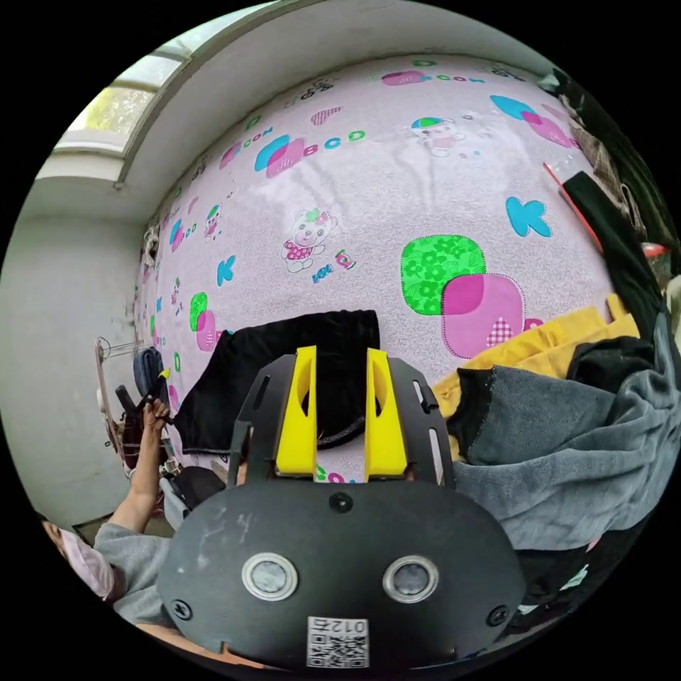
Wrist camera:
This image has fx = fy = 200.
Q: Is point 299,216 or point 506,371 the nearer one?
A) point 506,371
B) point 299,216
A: A
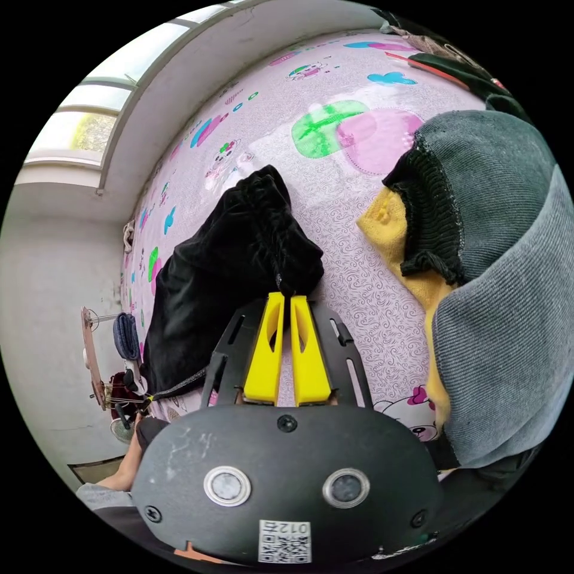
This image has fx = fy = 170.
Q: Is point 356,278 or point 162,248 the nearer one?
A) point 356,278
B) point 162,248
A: A
